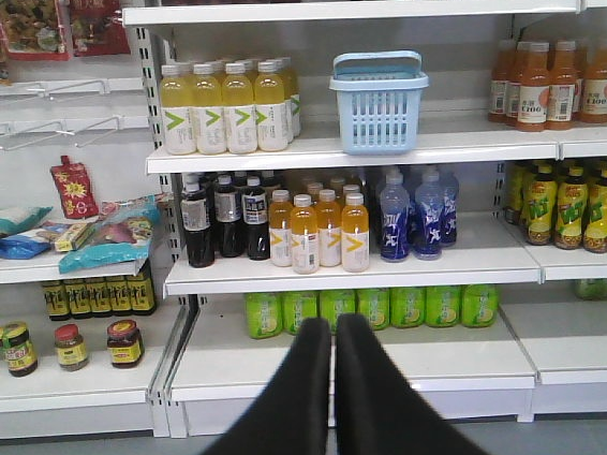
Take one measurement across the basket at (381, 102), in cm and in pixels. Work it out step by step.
Actual size ≈ 16.6 cm
Endpoints: (337, 105), (420, 101)
Size in pixels = sqrt((420 - 337)^2 + (105 - 101)^2) = 83 px
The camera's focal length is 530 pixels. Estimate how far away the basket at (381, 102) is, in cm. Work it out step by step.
Depth = focal length * actual size / size in pixels = 530 * 16.6 / 83 = 106.0 cm
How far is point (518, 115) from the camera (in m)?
1.243
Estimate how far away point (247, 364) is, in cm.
134.6
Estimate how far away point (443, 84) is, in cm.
142.2
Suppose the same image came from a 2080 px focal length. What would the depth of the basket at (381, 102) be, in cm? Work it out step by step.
Depth = focal length * actual size / size in pixels = 2080 * 16.6 / 83 = 416.0 cm
